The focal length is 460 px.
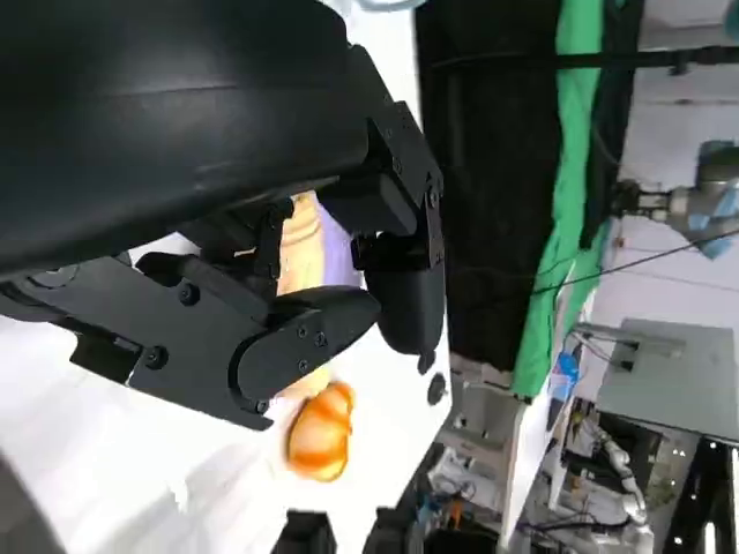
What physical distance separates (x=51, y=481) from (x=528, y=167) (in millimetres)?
837

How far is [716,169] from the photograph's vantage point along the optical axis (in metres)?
1.033

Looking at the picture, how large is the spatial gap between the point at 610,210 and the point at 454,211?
0.576 metres

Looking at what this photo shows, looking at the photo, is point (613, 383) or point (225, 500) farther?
point (613, 383)

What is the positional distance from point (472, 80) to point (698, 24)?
2.904 ft

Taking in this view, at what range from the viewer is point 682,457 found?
16.094ft

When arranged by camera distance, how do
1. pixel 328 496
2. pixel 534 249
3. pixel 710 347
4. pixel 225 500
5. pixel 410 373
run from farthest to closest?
pixel 710 347
pixel 534 249
pixel 410 373
pixel 328 496
pixel 225 500

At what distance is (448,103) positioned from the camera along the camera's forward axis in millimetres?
879

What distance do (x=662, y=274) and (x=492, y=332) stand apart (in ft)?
3.592

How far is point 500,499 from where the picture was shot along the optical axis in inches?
93.30

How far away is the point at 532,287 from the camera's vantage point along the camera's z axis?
955mm

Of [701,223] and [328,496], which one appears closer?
[328,496]

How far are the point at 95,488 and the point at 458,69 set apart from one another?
82.5cm

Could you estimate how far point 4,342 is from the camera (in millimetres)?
238

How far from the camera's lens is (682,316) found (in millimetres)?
1763

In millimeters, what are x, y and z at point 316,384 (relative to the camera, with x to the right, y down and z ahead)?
(-49, 90, 383)

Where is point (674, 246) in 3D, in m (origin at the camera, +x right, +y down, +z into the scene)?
(1.098, -0.120, 1.653)

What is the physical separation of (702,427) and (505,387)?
0.514m

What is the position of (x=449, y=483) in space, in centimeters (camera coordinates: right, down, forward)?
(39.6, 109.8, 242.5)

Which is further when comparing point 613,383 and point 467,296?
point 613,383

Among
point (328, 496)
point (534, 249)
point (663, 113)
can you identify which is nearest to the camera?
point (328, 496)

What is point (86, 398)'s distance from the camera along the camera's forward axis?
0.915ft

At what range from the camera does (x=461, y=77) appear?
853 mm
